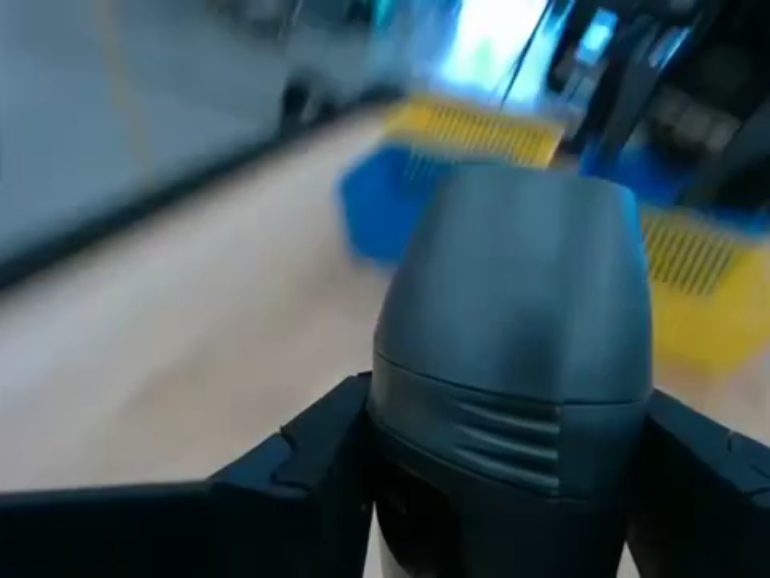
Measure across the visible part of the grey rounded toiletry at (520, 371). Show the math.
Physical size ~ 4.3 cm
Edges: (372, 371), (650, 371)
Size in the image = 650 - 372 = 278 px
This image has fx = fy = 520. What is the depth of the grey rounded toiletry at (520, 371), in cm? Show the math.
Distance from the camera = focal length * physical size / size in the image = 520 * 4.3 / 278 = 8.0 cm
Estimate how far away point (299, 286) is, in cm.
38.1
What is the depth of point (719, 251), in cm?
34.9
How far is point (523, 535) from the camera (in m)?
0.073
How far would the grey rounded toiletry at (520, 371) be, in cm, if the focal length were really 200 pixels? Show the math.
Distance from the camera = focal length * physical size / size in the image = 200 * 4.3 / 278 = 3.1 cm
